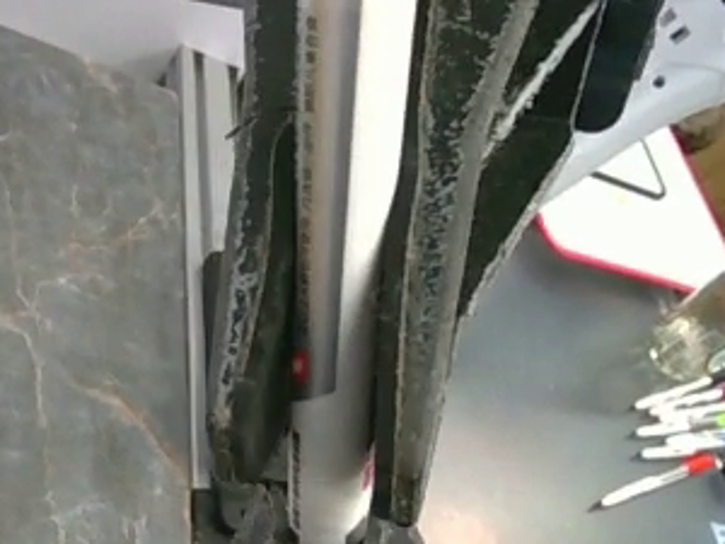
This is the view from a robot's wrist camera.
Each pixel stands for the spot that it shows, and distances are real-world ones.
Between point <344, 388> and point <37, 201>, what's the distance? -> Roughly 51.3 cm in a straight line.
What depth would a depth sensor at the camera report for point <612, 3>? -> I'd say 14.3 cm.
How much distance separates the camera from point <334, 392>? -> 10.7 cm or so.
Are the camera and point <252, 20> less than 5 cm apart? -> No
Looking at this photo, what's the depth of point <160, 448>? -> It's 51.7 cm away.
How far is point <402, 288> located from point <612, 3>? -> Just about 6.6 cm.
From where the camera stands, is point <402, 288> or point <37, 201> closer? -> Point <402, 288> is the nearer one.
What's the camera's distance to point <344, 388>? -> About 10.6 cm.
